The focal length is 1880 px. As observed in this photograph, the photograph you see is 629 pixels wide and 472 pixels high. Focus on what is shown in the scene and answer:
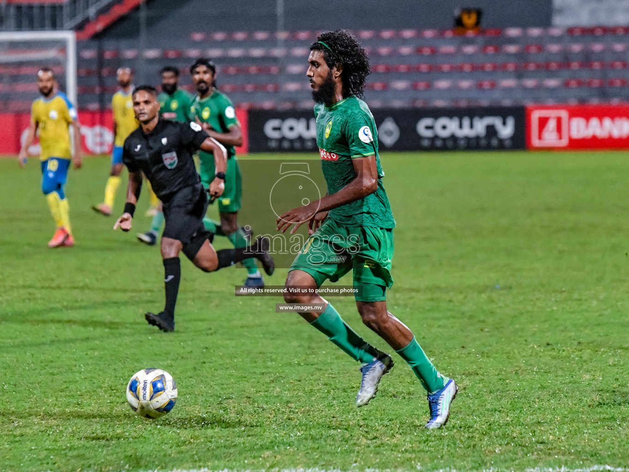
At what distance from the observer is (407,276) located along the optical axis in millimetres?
20321

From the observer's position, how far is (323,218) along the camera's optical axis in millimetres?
9704

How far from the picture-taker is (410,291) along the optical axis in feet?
61.1

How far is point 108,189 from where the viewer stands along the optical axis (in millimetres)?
28241

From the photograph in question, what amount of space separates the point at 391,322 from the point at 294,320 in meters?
6.37

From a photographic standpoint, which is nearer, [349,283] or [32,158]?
[349,283]

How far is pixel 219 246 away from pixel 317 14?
38.4m

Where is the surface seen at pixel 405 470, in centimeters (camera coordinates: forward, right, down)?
(836, 40, 104)

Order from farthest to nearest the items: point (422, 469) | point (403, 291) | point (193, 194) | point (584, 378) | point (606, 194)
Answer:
1. point (606, 194)
2. point (403, 291)
3. point (193, 194)
4. point (584, 378)
5. point (422, 469)

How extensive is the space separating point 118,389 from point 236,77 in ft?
162

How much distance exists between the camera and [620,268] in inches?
800

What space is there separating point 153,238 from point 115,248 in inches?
22.1

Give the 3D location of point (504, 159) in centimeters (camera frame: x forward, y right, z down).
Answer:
(4917, 495, -199)

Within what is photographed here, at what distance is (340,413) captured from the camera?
1035 cm

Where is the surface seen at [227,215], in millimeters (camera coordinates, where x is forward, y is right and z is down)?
(19400, -893, -207)

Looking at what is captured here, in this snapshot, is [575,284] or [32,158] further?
[32,158]

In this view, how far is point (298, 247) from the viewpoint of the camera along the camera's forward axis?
20.3 meters

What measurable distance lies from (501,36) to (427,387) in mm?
52255

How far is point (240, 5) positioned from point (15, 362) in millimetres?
50313

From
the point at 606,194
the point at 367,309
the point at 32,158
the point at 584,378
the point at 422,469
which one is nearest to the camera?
the point at 422,469

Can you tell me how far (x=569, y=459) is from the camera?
8.59m

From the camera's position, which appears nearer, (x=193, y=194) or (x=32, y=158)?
(x=193, y=194)

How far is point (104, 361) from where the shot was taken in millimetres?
13113
